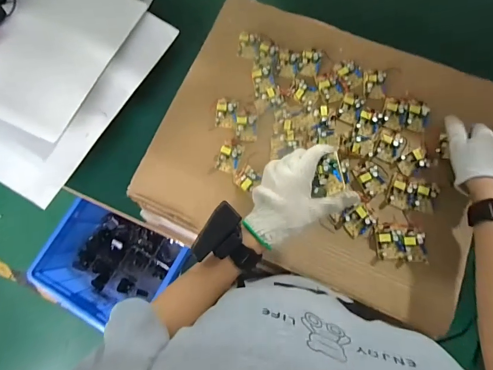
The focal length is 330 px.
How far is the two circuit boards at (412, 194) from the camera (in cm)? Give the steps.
Endpoints: (387, 189), (436, 197)
True size: about 7.5 cm
Apparent size = sqrt((436 - 387)^2 + (197 - 189)^2) = 50 px
Depth = focal length * true size / apparent size = 330 * 7.5 / 50 = 49.5 cm
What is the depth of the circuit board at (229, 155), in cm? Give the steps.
Endpoints: (235, 137), (223, 172)
True size: about 5.8 cm
Apparent size = sqrt((235 - 223)^2 + (172 - 137)^2) = 37 px
Depth = focal length * true size / apparent size = 330 * 5.8 / 37 = 51.7 cm
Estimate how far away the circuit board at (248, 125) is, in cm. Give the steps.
Endpoints: (247, 110), (245, 142)
True size: about 5.2 cm
Apparent size = sqrt((247 - 245)^2 + (142 - 110)^2) = 32 px
Depth = focal length * true size / apparent size = 330 * 5.2 / 32 = 53.6 cm
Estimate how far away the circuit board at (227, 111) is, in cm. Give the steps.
Endpoints: (226, 98), (226, 128)
True size: about 5.0 cm
Apparent size = 128 - 98 = 30 px
Depth = focal length * true size / apparent size = 330 * 5.0 / 30 = 55.0 cm
